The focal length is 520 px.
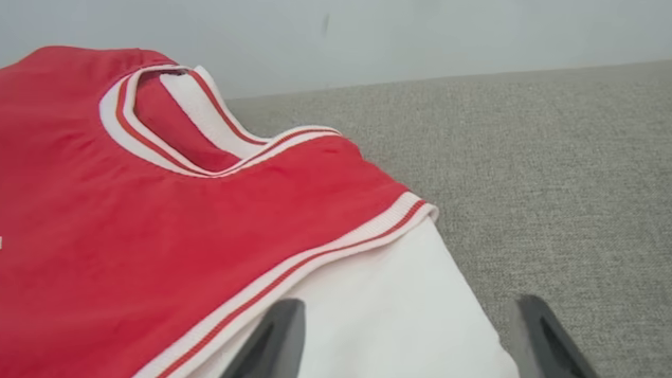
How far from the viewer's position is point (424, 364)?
0.142 meters

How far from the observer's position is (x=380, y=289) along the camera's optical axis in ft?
0.551

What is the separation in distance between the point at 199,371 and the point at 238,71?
15.92 inches

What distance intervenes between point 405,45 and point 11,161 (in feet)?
1.051

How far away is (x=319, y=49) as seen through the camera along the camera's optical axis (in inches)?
19.60

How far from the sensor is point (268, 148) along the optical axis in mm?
243

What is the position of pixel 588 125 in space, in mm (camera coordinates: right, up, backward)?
(115, 30, -233)

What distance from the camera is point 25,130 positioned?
0.867 ft

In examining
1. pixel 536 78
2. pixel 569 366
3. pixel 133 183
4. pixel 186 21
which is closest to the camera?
pixel 569 366

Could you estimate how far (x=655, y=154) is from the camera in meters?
0.203

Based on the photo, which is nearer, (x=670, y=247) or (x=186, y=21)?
(x=670, y=247)

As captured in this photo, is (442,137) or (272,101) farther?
(272,101)

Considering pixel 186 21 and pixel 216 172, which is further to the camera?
pixel 186 21

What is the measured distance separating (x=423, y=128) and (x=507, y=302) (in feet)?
0.415

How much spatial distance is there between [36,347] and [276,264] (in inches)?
2.91

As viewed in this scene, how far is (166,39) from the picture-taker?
522 millimetres

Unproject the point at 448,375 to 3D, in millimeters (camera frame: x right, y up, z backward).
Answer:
(31, -52, -138)

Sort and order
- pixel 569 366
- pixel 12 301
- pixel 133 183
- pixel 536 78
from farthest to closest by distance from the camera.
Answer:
pixel 536 78 > pixel 133 183 > pixel 12 301 > pixel 569 366

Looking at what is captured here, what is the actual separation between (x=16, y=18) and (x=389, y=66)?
330mm

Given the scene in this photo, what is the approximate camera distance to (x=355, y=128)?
27.5 cm

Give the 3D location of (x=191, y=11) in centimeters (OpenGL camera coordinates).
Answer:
(-11.8, 14.5, -50.6)

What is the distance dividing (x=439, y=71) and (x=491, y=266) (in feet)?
1.125

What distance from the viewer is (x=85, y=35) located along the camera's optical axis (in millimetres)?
534
